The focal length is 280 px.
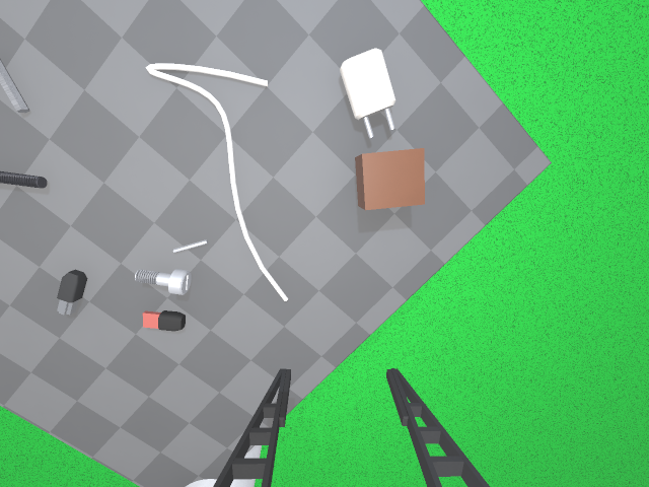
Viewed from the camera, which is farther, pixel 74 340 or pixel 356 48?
pixel 74 340

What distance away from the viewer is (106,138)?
0.774ft

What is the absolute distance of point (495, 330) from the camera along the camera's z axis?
102.6 centimetres

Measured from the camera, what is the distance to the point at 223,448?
31.5cm

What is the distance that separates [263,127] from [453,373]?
45.66 inches

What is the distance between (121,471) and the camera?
31.6 cm

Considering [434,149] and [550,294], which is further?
[550,294]

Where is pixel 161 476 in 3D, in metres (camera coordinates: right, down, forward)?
(-0.189, 0.271, 0.320)

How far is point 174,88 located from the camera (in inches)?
9.04

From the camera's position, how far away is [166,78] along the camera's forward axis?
22.4cm

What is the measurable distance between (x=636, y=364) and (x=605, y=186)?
75.2 cm

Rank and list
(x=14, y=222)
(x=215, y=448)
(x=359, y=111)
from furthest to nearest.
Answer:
1. (x=215, y=448)
2. (x=14, y=222)
3. (x=359, y=111)

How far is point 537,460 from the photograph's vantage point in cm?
117.9

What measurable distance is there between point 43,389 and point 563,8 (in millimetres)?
1384

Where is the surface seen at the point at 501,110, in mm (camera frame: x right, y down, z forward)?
(157, -119, 245)

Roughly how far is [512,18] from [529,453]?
63.65 inches

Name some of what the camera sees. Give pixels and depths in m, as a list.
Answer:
- plug [164,320]: 0.262 m
- charger [368,86]: 0.217 m
- block [390,179]: 0.219 m
- bolt [173,281]: 0.245 m

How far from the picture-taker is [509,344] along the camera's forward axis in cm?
104.2
